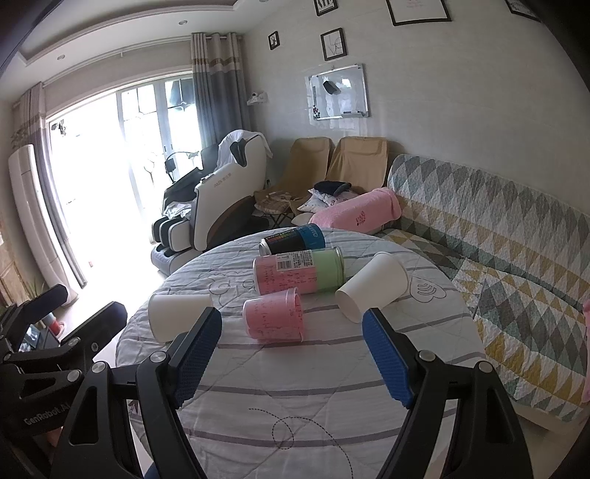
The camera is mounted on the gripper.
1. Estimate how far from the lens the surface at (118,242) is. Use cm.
About 222.2 centimetres.
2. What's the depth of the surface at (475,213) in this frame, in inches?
About 34.2 inches.
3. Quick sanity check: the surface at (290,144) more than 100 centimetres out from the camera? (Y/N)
Y.
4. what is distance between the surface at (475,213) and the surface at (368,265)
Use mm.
About 1043 millimetres.
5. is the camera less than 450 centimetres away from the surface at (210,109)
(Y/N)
Y.
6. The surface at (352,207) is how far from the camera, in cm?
About 107.2 centimetres.
